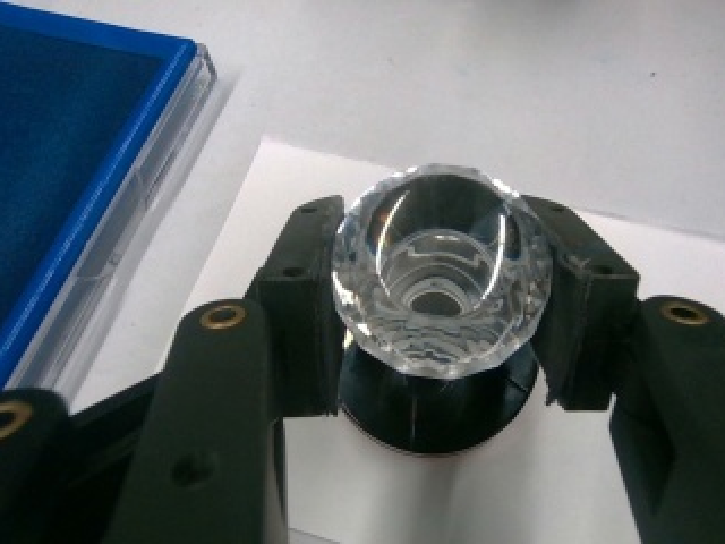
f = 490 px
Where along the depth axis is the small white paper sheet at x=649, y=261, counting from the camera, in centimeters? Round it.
14 cm
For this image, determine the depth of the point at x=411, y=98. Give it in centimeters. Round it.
17 cm
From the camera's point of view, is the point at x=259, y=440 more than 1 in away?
yes
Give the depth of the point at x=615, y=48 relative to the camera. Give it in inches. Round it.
7 in
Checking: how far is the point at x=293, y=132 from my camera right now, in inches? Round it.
7 in
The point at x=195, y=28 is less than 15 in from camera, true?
yes
